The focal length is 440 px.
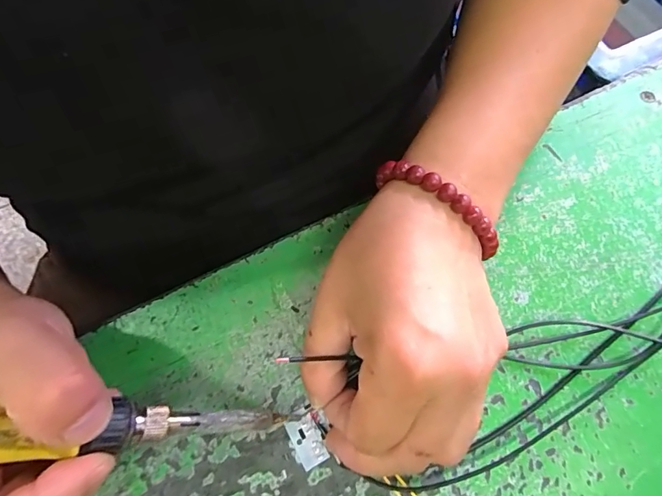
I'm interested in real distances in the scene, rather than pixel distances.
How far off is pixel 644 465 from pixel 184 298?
23.1 cm

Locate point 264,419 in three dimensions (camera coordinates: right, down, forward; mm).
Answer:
(-27, 73, 196)

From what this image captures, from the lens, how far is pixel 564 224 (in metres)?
0.23

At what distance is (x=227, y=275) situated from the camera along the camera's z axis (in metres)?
0.24

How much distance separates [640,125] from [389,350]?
22.5cm

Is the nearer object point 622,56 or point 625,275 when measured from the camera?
point 625,275

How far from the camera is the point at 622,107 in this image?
10.08 inches

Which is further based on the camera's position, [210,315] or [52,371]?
[210,315]

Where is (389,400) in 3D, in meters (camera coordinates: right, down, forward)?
(0.021, 0.053, 0.154)

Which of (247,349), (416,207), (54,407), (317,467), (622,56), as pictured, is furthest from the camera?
(622,56)

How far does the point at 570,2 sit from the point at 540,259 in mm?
128

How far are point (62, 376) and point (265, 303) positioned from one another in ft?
0.33

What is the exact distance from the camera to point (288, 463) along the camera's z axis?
207mm

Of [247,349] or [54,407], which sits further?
[247,349]

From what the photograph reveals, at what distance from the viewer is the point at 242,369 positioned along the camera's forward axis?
22.3 centimetres

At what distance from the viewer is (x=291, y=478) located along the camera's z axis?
20.4 cm

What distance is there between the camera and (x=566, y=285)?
0.22 metres

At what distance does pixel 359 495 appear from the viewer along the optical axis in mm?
198

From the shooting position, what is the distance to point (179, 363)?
227mm

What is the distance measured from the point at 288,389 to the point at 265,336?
28 millimetres

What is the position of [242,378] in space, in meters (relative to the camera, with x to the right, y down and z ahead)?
(-0.041, 0.062, 0.222)

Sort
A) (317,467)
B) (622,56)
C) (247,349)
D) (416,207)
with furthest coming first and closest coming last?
(622,56) → (247,349) → (317,467) → (416,207)

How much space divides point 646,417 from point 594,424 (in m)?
0.03
